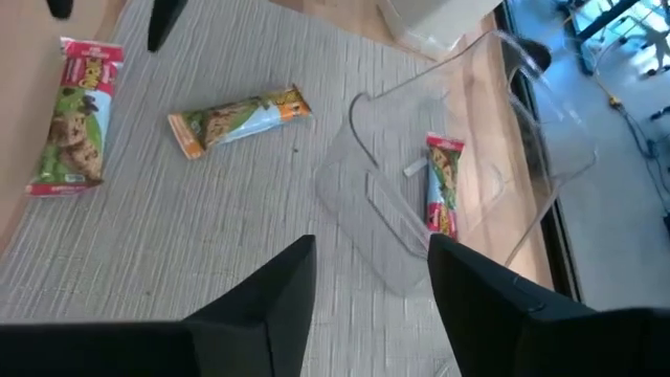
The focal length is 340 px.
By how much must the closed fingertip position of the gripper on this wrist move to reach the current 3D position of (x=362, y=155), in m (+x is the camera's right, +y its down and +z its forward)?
(0.004, -0.041, 0.114)

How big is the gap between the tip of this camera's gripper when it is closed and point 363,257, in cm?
20.6

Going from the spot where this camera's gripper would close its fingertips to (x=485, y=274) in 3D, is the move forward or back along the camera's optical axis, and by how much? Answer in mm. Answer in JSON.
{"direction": "back", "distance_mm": 35}

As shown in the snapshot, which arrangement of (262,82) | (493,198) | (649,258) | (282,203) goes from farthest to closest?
(649,258), (493,198), (262,82), (282,203)

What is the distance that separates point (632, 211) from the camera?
2.093m

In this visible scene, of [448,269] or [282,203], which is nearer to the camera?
[448,269]

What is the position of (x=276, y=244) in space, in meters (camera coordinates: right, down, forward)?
(-0.053, 0.046, 0.284)

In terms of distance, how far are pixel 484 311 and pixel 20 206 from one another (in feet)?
0.945

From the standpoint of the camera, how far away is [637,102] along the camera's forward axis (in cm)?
271.7

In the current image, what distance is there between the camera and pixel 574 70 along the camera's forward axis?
2.557 m

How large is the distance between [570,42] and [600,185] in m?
1.359

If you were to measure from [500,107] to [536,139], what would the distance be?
66 mm

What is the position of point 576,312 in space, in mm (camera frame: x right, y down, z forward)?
(40, 21, 58)

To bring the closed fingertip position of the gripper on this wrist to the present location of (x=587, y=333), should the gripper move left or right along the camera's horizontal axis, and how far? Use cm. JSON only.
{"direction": "right", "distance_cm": 2.2}

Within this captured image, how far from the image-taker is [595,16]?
115.20 inches

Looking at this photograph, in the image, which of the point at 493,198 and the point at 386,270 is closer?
the point at 386,270

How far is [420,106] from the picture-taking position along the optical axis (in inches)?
16.52

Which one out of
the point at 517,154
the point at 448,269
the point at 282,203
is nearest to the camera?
the point at 448,269

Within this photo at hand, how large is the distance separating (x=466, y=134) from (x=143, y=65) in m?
0.363

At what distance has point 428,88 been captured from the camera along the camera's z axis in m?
0.439

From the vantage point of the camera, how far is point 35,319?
20.6cm

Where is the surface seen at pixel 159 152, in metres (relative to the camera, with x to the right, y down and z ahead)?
(-0.146, -0.030, 0.274)

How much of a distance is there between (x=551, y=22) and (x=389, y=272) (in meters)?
3.269

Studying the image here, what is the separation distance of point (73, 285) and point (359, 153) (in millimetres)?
206

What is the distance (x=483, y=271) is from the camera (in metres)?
0.075

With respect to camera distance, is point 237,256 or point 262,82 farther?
point 262,82

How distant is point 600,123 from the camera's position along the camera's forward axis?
2381mm
